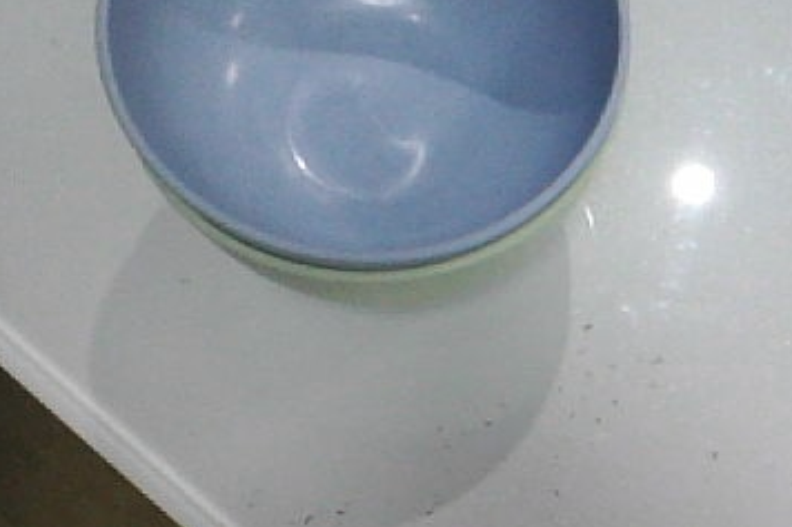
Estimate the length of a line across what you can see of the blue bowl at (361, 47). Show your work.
Actual size: about 13.2 cm
Edge pixels: (101, 60), (624, 60)
Size in pixels = 624 - 101 = 523 px
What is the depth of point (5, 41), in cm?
37.0
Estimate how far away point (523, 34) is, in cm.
33.0
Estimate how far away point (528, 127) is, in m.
0.327
